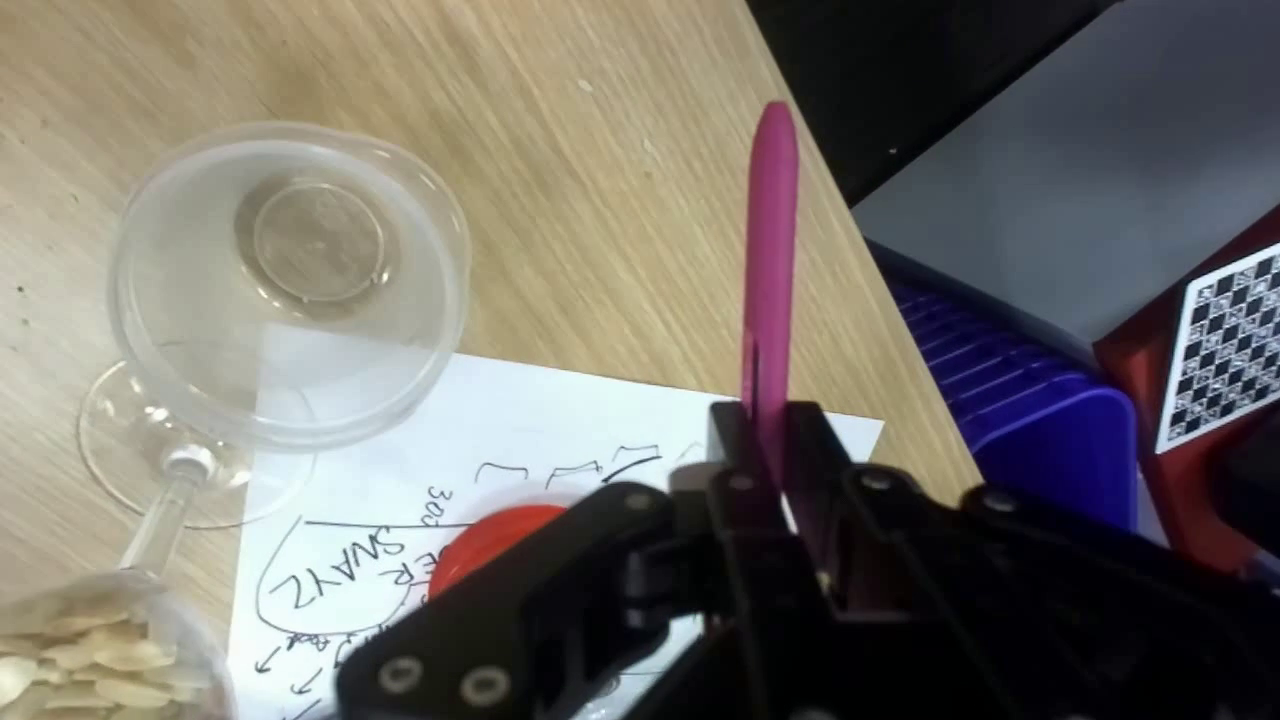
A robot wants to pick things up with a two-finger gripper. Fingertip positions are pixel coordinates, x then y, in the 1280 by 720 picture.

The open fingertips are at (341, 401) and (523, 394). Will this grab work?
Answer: No

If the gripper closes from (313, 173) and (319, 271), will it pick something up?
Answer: No

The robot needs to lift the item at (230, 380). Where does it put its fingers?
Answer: [[338, 255], [535, 266]]

